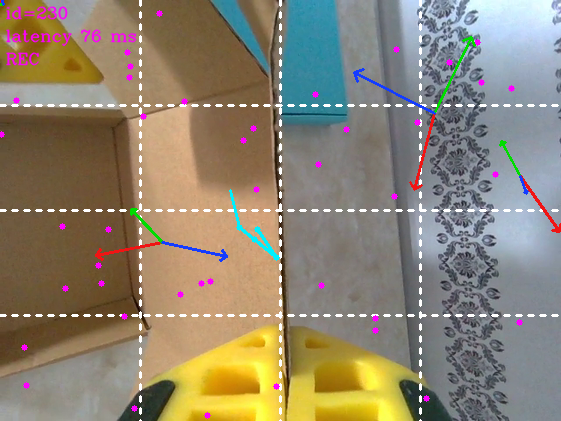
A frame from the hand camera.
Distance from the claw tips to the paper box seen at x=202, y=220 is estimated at 3.1 inches.
